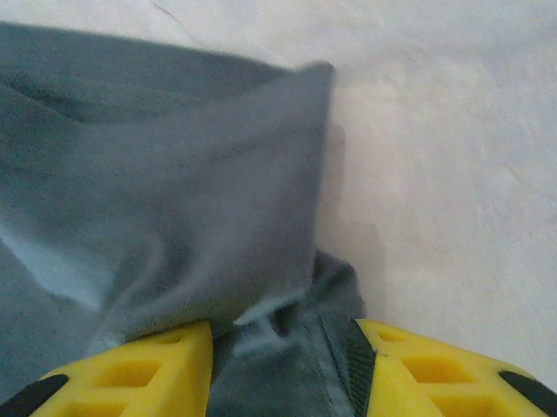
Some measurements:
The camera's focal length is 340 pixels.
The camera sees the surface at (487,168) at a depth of 103 mm.
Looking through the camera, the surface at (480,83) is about 100 mm away.
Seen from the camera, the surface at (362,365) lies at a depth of 79 mm.
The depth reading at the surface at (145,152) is 107 mm.
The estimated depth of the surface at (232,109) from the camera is 105 mm.
